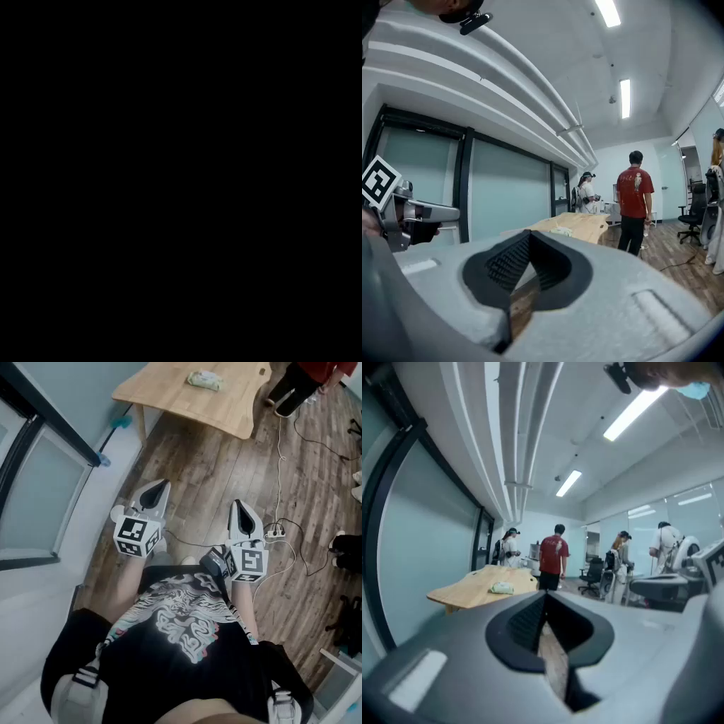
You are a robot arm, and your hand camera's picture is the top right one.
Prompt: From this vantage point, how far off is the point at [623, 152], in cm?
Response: The depth is 306.1 cm.

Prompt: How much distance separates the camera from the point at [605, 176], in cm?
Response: That's 335.8 cm.

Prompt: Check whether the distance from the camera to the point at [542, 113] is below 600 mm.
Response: No.

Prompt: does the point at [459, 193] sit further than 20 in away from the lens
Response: Yes.

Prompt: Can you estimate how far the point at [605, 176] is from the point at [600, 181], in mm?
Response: Looks like 246 mm.

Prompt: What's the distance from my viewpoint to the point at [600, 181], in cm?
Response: The point at [600, 181] sits about 343.9 cm away.

